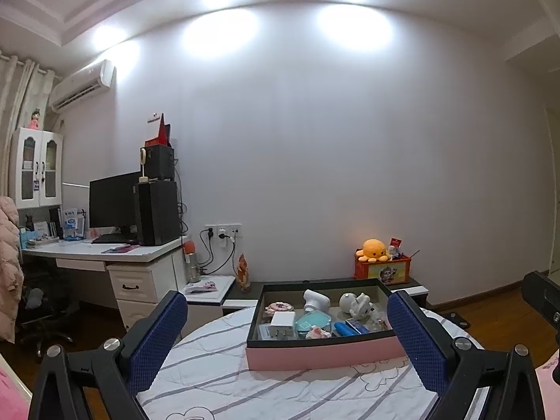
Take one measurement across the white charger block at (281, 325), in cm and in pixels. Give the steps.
Real span ≈ 4.1 cm
Edges: (268, 325), (294, 325)
Span in the image = 294 - 268 = 26 px
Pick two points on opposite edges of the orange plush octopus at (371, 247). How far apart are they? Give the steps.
Real span ≈ 14.3 cm
Edges: (370, 239), (373, 263)
Span in the image = sqrt((373 - 370)^2 + (263 - 239)^2) = 24 px
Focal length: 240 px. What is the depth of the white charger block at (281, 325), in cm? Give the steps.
Distance = focal length * real span / span in the image = 240 * 4.1 / 26 = 37.8 cm
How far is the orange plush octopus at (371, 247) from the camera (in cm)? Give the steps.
Distance = focal length * real span / span in the image = 240 * 14.3 / 24 = 143.0 cm
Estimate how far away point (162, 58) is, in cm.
143.1
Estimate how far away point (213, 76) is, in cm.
145.2
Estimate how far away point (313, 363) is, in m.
0.326
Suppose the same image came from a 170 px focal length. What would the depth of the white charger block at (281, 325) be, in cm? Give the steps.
Distance = focal length * real span / span in the image = 170 * 4.1 / 26 = 26.8 cm
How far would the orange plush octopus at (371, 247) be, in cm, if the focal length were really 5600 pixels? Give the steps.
Distance = focal length * real span / span in the image = 5600 * 14.3 / 24 = 3336.7 cm
